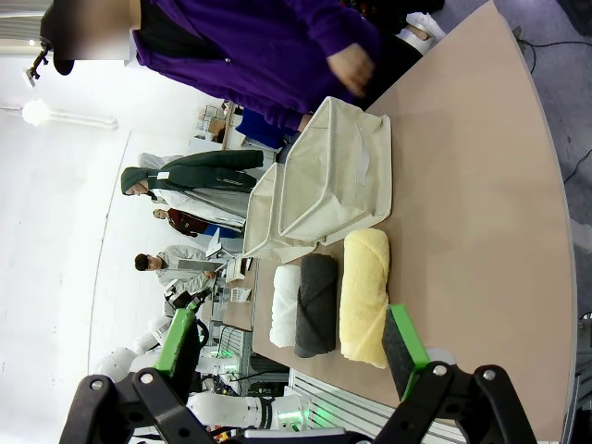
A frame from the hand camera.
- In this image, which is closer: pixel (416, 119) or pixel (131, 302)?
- Pixel (416, 119)
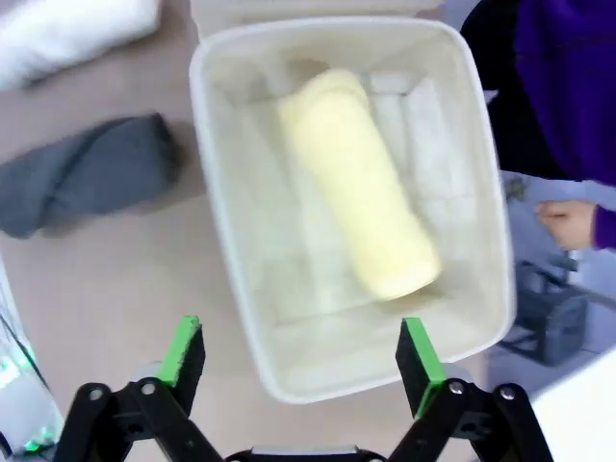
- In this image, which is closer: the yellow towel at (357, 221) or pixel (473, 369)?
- The yellow towel at (357, 221)
